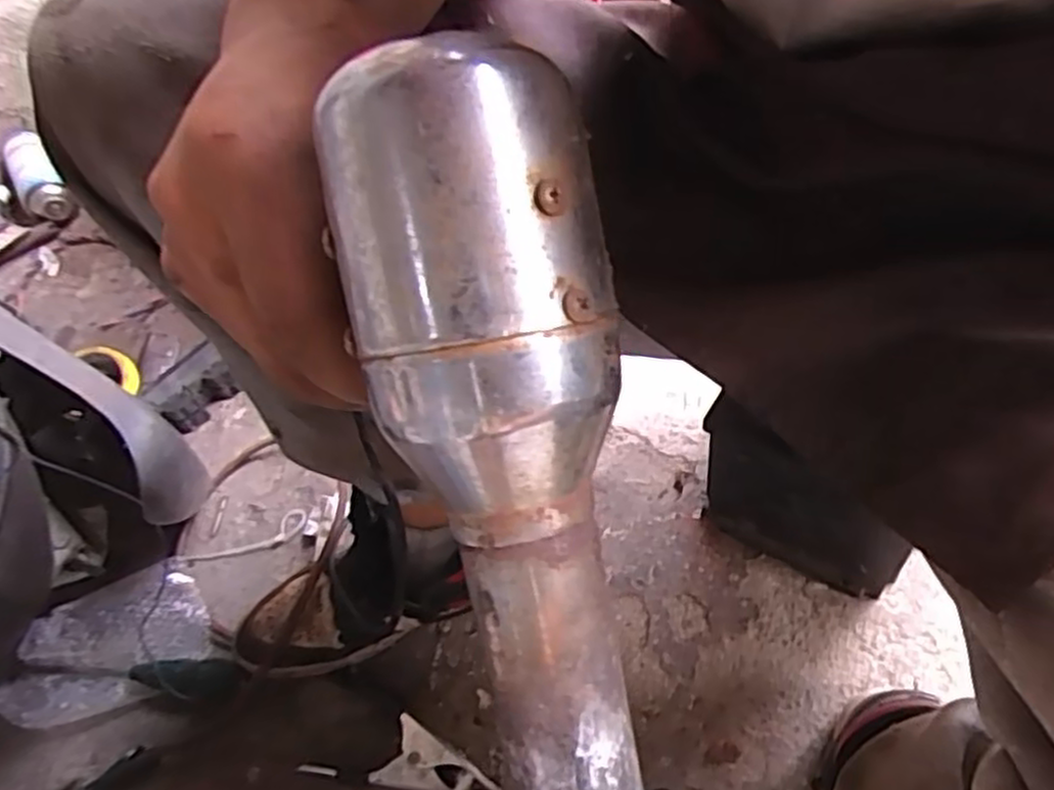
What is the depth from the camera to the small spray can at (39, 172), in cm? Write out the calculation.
Opposite edges: (11, 135), (61, 225)
True size parallel to the image plane ≈ 13.3 cm
Size in pixels = √((61 - 11)² + (225 - 135)²) = 103 px
Focal length ≈ 750 px
Depth = focal length × true size / size in pixels = 750 × 13.3 / 103 = 96.8 cm
